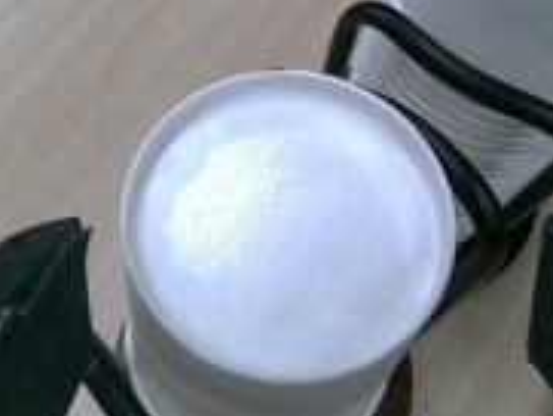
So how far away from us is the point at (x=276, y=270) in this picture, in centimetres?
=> 11.1
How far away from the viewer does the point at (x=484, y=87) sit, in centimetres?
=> 15.0
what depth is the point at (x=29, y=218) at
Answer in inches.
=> 10.4
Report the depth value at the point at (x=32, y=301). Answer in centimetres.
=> 7.6
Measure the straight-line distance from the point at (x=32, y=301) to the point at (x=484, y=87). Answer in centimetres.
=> 11.2
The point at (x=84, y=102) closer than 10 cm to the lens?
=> no
